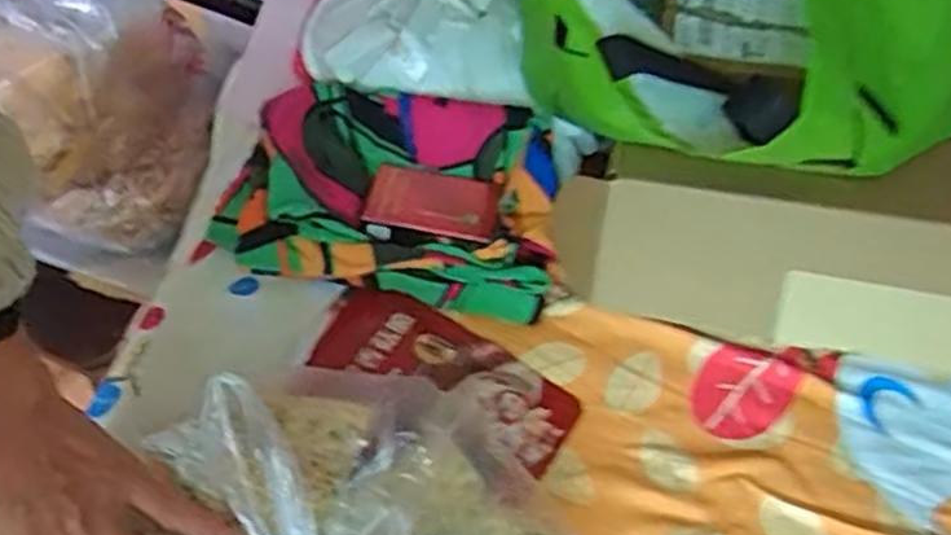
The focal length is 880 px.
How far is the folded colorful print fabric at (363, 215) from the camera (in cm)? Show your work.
Edge pixels: (210, 217), (554, 284)
Real size ~ 23.9 cm
Apparent size = sqrt((554 - 210)**2 + (284 - 217)**2) = 350 px
Depth = focal length * real size / apparent size = 880 * 23.9 / 350 = 60.1 cm
